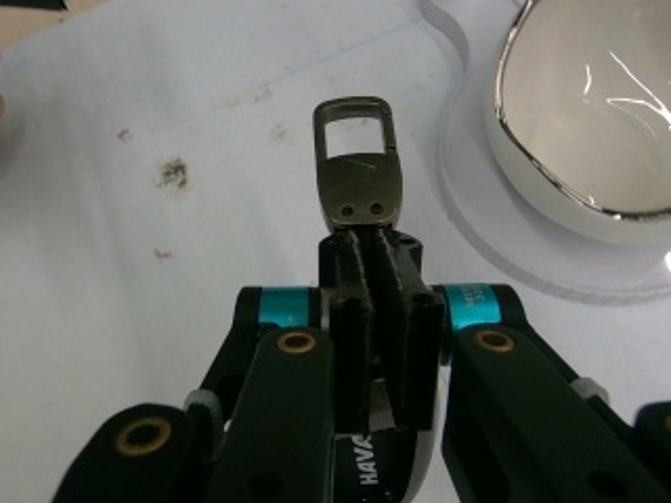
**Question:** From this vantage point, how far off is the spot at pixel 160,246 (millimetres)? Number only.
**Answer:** 271

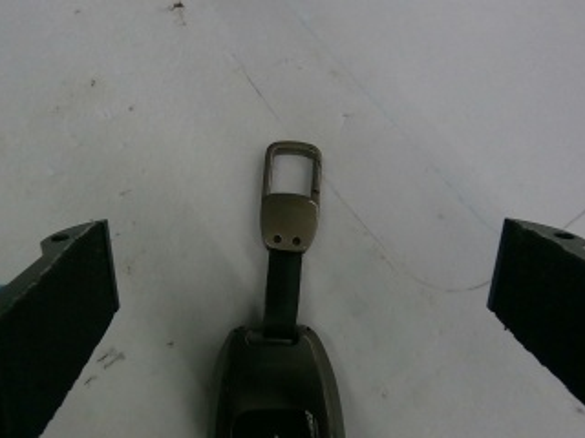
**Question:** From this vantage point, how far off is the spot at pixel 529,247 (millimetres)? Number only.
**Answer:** 86

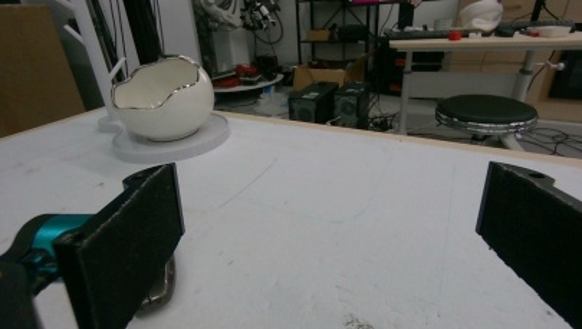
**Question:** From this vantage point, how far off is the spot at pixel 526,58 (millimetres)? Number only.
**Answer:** 1681

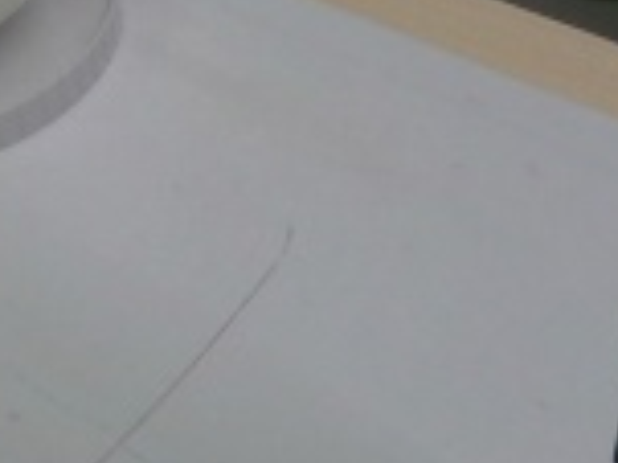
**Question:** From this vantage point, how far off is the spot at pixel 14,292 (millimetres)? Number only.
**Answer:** 266

